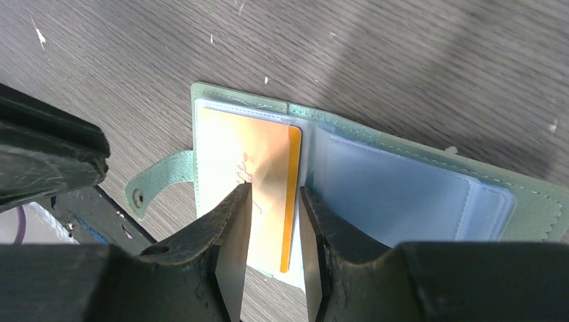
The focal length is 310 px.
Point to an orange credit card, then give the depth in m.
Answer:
(256, 167), 0.156 m

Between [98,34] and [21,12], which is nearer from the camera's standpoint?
[98,34]

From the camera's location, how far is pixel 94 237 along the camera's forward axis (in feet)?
0.982

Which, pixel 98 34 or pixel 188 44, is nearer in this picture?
pixel 188 44

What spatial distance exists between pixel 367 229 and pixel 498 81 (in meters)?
0.073

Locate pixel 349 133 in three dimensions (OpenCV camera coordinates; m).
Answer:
(0.027, -0.011, 0.128)

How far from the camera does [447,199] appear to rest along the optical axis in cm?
11.5

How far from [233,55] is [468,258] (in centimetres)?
13.3

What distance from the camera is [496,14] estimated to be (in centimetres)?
9.3

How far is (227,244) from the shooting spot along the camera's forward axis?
0.288ft

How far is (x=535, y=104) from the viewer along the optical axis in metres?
0.096

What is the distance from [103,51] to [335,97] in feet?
0.512

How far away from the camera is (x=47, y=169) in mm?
104

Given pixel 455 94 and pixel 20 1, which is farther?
pixel 20 1

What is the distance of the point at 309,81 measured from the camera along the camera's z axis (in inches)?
5.16

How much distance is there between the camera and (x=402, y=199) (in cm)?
12.4

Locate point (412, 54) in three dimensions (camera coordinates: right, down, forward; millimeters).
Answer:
(44, -37, 108)

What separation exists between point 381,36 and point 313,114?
0.040 meters
